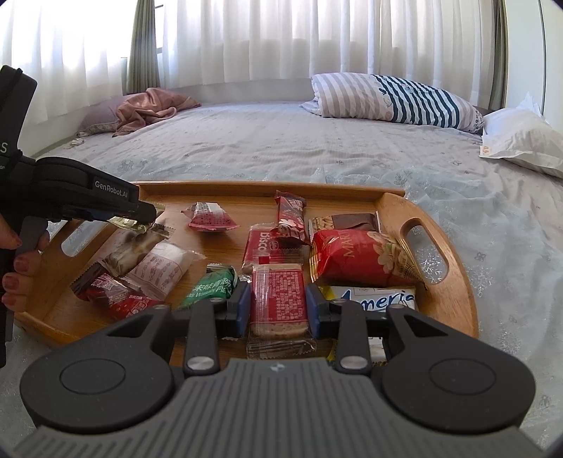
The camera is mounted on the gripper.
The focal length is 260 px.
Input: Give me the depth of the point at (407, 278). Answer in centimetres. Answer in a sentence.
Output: From where the picture was taken, the point at (407, 278) is about 16.6 centimetres away.
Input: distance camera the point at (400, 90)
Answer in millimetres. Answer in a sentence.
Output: Looking through the camera, the point at (400, 90) is about 1012 millimetres away.
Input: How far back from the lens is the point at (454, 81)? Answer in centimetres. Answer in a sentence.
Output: The point at (454, 81) is at a depth of 117.3 centimetres.
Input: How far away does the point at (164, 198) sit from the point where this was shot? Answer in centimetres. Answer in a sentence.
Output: The point at (164, 198) is at a depth of 31.7 centimetres.
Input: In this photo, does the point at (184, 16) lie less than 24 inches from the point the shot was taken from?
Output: No.
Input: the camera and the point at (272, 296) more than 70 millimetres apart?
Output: Yes.
